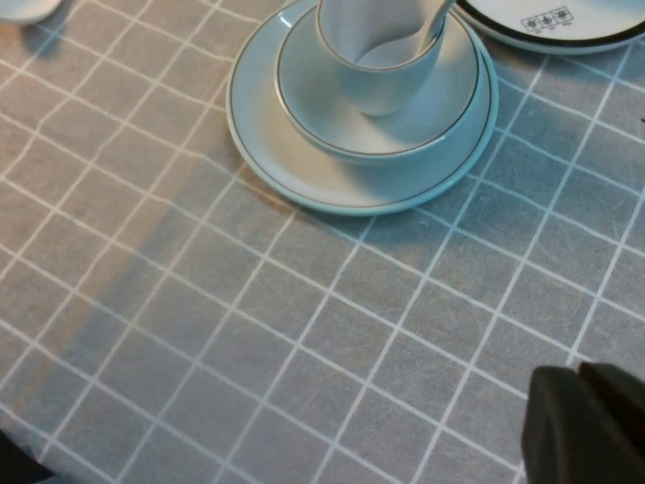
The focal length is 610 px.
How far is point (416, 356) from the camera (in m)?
0.37
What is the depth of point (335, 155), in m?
0.37
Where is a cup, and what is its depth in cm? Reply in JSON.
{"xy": [378, 25], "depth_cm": 37.8}
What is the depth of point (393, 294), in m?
0.38
